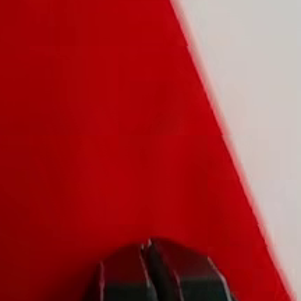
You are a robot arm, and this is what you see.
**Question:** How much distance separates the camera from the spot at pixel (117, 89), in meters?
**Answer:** 0.105m

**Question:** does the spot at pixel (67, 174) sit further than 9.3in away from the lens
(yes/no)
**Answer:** no

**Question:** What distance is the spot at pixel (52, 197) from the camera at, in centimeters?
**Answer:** 9.7cm

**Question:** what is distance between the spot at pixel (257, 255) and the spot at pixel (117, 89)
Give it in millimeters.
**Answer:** 41mm

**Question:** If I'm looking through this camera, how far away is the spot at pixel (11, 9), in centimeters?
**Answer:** 10.8cm

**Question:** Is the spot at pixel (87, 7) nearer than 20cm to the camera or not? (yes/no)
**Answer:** yes

